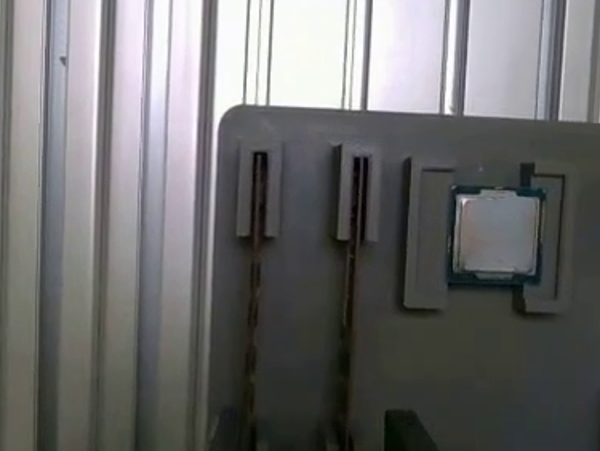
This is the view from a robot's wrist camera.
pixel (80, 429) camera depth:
0.250 m
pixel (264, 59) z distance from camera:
0.249 m
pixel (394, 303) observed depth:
0.250 m
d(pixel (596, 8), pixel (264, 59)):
0.135 m
